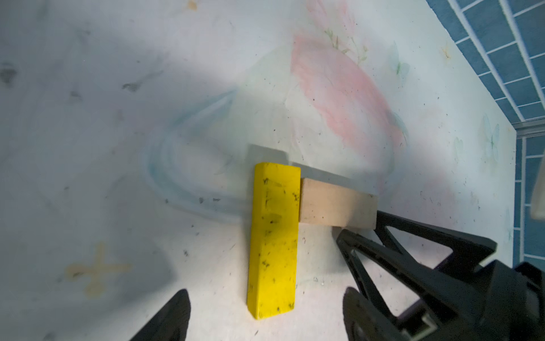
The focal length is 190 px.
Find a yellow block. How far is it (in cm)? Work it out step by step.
Pixel: (277, 182)
Edge pixels: (250, 240), (297, 242)
Apparent size = sqrt((297 - 250)^2 + (242 - 240)^2) = 47 px
Real size ≈ 3.1 cm
Depth = focal length * real size / apparent size = 190 * 3.1 / 47 = 12.5 cm
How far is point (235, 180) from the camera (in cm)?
12.2
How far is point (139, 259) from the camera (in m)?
0.10
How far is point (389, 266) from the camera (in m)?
0.14
